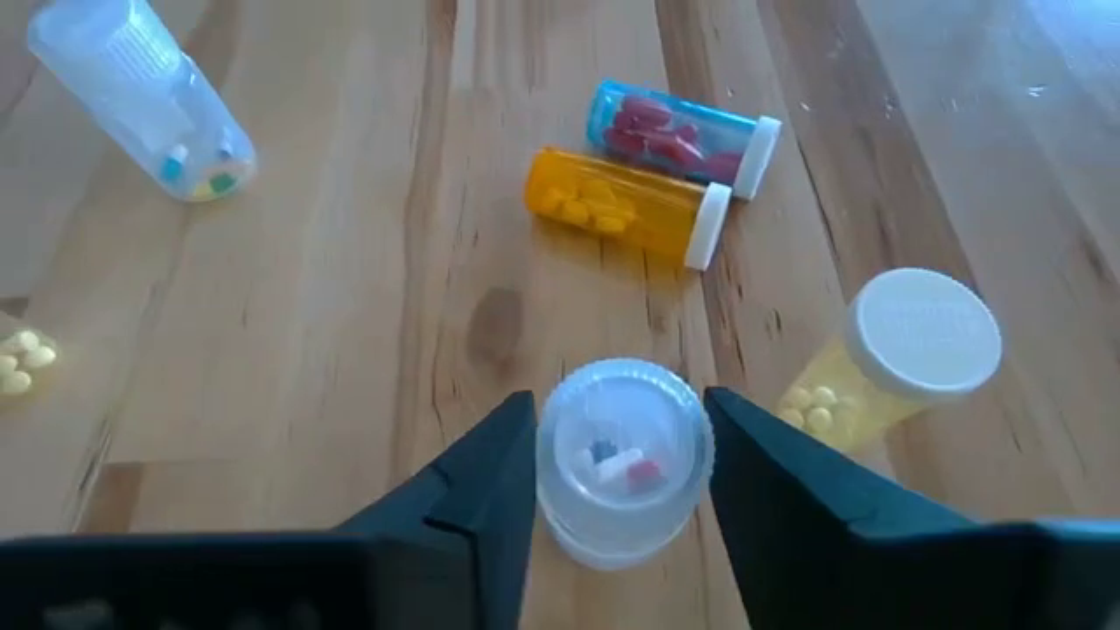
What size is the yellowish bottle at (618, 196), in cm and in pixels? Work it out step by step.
Actual span ≈ 6.2 cm
Edges: (533, 168), (719, 230)
Span in the image = √((719 − 533)² + (230 − 168)²) = 196 px
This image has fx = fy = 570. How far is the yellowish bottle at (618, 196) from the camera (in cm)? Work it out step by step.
Depth = focal length × actual span ÷ span in the image = 570 × 6.2 ÷ 196 = 18.0 cm
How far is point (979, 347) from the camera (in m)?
0.102
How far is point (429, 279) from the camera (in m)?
0.184
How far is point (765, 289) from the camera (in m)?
0.179
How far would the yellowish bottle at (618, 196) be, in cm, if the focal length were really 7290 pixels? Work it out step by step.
Depth = focal length × actual span ÷ span in the image = 7290 × 6.2 ÷ 196 = 230.6 cm
